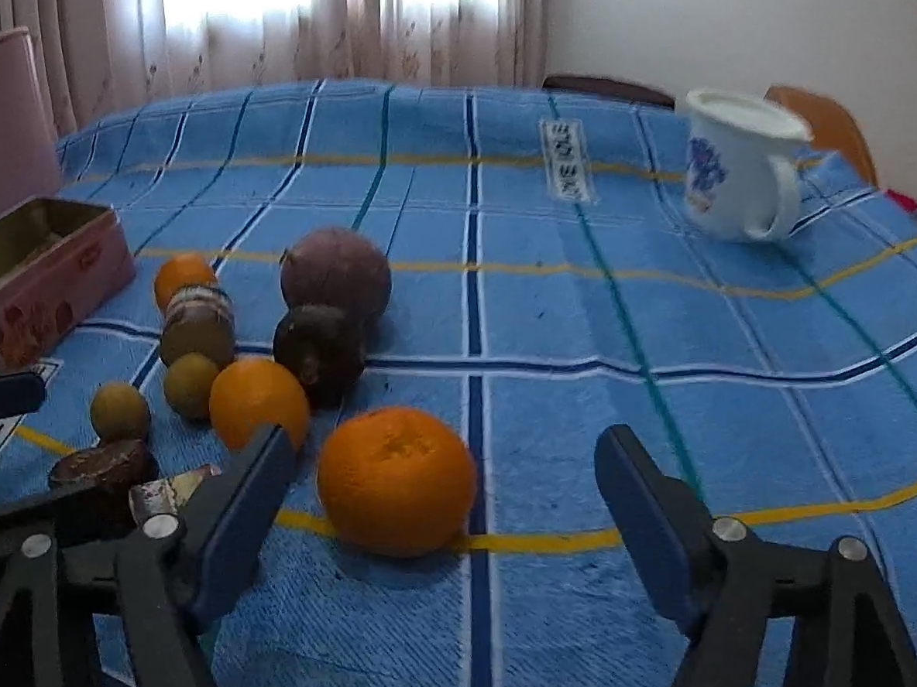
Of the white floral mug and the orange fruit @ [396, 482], the white floral mug is taller.
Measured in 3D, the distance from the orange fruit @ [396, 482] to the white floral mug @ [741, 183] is 0.299 metres.
